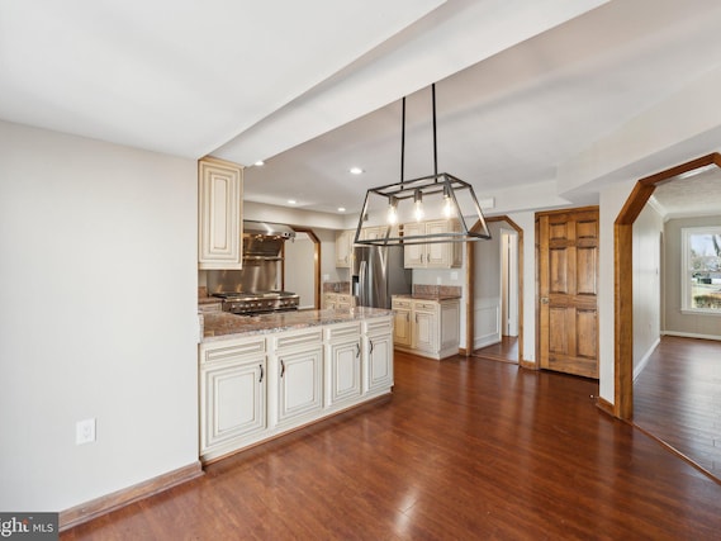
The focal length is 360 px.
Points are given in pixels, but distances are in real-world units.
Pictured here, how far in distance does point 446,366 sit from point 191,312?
3.54m

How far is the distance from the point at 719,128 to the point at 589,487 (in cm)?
218

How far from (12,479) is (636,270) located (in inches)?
222

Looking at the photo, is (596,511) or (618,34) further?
(596,511)

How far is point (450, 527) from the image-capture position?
1.86 metres

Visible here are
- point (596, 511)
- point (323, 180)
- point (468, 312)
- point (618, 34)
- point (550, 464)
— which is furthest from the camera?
point (468, 312)

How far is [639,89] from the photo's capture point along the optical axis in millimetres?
2090

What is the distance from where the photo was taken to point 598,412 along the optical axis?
329 centimetres

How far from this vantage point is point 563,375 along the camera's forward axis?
4.45 metres

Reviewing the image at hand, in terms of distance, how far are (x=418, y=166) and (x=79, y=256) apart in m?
2.97

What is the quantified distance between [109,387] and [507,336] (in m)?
6.43

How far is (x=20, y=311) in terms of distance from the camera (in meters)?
1.94

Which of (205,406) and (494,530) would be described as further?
(205,406)

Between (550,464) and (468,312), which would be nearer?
(550,464)

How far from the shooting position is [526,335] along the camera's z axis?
4.85m

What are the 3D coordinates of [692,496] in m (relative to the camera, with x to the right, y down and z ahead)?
(2.00, 1.36, 2.06)

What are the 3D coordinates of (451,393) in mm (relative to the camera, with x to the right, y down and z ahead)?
(1005, 1345, 3861)

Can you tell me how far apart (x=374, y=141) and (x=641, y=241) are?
150 inches

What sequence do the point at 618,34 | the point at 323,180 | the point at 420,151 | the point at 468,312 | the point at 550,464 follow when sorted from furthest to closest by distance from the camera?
the point at 468,312
the point at 323,180
the point at 420,151
the point at 550,464
the point at 618,34

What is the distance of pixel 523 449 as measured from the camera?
2646mm

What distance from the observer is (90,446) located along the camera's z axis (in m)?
2.11

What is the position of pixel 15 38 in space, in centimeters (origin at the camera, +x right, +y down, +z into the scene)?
(-114, -77, 125)

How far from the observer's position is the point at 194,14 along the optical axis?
112 cm
